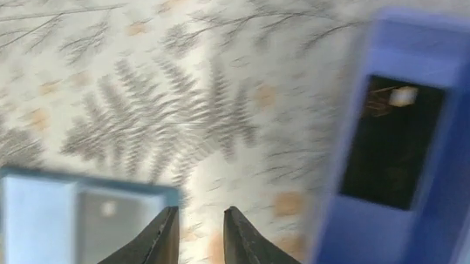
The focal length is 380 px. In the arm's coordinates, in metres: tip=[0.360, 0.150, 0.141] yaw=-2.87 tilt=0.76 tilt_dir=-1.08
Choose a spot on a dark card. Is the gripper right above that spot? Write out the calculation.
Dark card: pixel (391, 141)
Spot straight below the gripper: (239, 166)
Offset right in the image ~ 0.103 m
Offset up in the image ~ 0.019 m
Image right, in the arm's axes = (cos(yaw), sin(yaw)) = (cos(-2.87), sin(-2.87)) = (-0.963, -0.268)
Image up, in the arm's axes = (-sin(yaw), cos(yaw)) = (0.268, -0.963)
Move = offset right * image right + offset up * image up = 0.103 * (-0.963, -0.268) + 0.019 * (0.268, -0.963) = (-0.094, -0.046) m
Target = tip + move = (0.360, 0.150) + (-0.094, -0.046) = (0.266, 0.104) m
Distance to move = sqrt((-0.094)**2 + (-0.046)**2) = 0.105 m
Lined up (within 0.02 m)? 0.105 >= 0.02, so no
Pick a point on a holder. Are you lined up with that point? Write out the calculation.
Holder: pixel (82, 228)
Spot straight below the gripper: (239, 166)
Offset right in the image ~ -0.128 m
Offset up in the image ~ -0.054 m
Image right, in the arm's axes = (cos(yaw), sin(yaw)) = (cos(-2.87), sin(-2.87)) = (-0.963, -0.268)
Image up, in the arm's axes = (-sin(yaw), cos(yaw)) = (0.268, -0.963)
Move = offset right * image right + offset up * image up = -0.128 * (-0.963, -0.268) + (-0.054) * (0.268, -0.963) = (0.109, 0.086) m
Target = tip + move = (0.360, 0.150) + (0.109, 0.086) = (0.469, 0.236) m
Distance to move = sqrt(0.109**2 + 0.086**2) = 0.139 m
Lined up (within 0.02 m)? 0.139 >= 0.02, so no
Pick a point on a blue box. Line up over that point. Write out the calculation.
Blue box: pixel (439, 145)
Spot straight below the gripper: (239, 166)
Offset right in the image ~ 0.133 m
Offset up in the image ~ 0.017 m
Image right, in the arm's axes = (cos(yaw), sin(yaw)) = (cos(-2.87), sin(-2.87)) = (-0.963, -0.268)
Image up, in the arm's axes = (-sin(yaw), cos(yaw)) = (0.268, -0.963)
Move = offset right * image right + offset up * image up = 0.133 * (-0.963, -0.268) + 0.017 * (0.268, -0.963) = (-0.124, -0.052) m
Target = tip + move = (0.360, 0.150) + (-0.124, -0.052) = (0.236, 0.098) m
Distance to move = sqrt((-0.124)**2 + (-0.052)**2) = 0.134 m
Lined up to begin with (within 0.02 m)? 0.134 >= 0.02, so no
